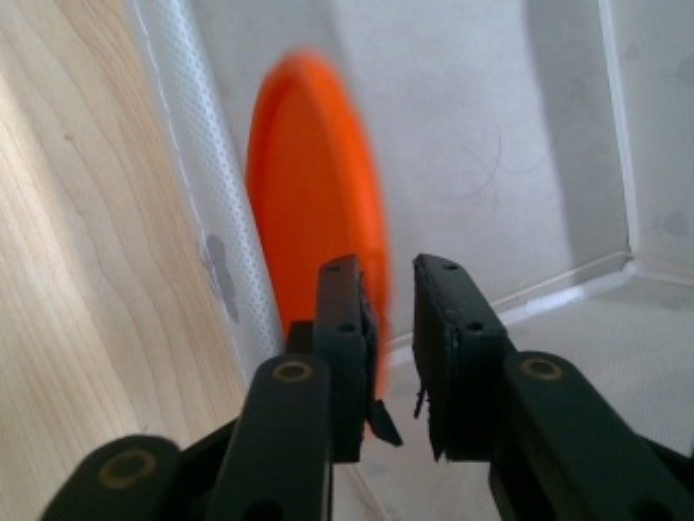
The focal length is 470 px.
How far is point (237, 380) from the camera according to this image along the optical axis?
0.923 feet

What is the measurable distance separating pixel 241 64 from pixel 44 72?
0.098 metres

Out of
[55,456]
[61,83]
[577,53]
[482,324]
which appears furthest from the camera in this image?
[577,53]

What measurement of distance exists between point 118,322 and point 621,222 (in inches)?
13.05

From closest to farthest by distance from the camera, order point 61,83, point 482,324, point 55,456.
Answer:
point 482,324 → point 61,83 → point 55,456

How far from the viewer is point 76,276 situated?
252 millimetres

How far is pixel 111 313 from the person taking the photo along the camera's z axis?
0.851 ft

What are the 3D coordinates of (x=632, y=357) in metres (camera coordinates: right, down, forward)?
(0.153, 0.052, 0.251)

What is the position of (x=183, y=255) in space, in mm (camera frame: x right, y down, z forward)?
(-92, -3, 264)

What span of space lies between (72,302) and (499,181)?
0.263 metres

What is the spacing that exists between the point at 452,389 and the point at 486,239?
245mm

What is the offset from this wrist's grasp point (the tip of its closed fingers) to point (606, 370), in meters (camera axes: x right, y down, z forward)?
(0.129, 0.052, 0.136)

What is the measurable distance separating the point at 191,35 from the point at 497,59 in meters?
0.263

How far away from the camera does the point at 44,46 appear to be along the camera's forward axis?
23.5 centimetres

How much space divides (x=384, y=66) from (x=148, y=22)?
213 mm

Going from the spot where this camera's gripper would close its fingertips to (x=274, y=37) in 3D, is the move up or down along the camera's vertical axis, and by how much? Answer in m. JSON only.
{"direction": "up", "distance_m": 0.129}

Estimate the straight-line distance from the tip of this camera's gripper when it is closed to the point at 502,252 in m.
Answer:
0.220

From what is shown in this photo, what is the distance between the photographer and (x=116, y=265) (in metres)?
0.256

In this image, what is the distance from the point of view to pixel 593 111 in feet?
1.023

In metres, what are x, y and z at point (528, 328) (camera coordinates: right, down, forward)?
(0.119, 0.045, 0.308)

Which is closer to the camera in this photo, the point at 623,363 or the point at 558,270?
the point at 623,363

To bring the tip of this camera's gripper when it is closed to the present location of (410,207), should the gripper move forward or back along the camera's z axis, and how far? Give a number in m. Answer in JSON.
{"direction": "forward", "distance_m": 0.180}

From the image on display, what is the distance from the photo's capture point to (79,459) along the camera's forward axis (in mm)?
266

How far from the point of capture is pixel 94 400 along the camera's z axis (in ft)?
0.865

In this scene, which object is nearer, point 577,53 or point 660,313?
point 660,313

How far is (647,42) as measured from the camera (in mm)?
288

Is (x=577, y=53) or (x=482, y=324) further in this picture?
(x=577, y=53)
